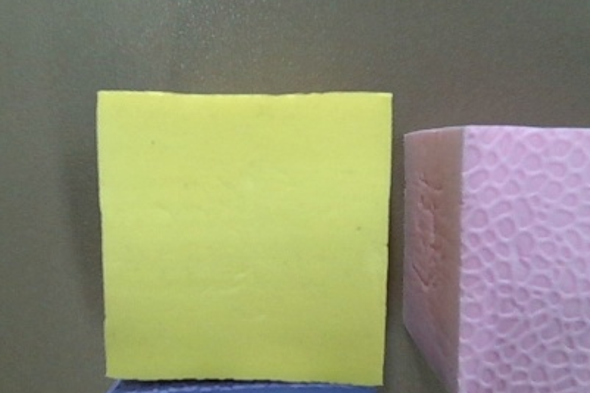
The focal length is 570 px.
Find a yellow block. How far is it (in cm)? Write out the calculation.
Location: (244, 200)
Edges: (242, 378), (244, 95)
Span in the image = √((244 − 242)² + (378 − 95)²) = 283 px
Real span ≈ 5.9 cm
Distance = focal length × real span ÷ span in the image = 570 × 5.9 ÷ 283 = 11.9 cm
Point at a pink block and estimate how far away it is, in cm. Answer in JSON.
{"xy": [578, 258], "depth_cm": 11.4}
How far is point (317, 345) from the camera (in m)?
0.12
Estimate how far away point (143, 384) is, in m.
0.13
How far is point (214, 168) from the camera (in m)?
0.12
